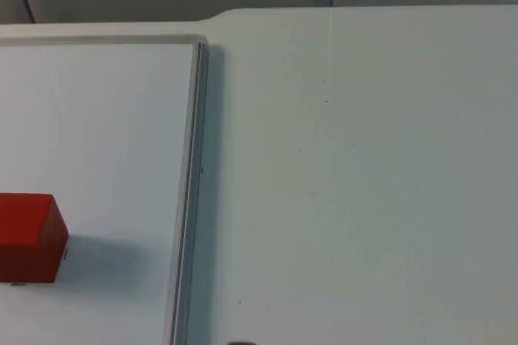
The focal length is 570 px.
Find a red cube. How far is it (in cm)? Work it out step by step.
Pixel: (22, 228)
Opposite edges: (24, 193), (24, 281)
Size in the image = 281 − 193 = 88 px
Real size ≈ 6.8 cm
Distance = focal length × real size / size in the image = 570 × 6.8 / 88 = 44.0 cm
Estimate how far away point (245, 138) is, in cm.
56.5
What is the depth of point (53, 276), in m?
0.447
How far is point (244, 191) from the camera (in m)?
0.518
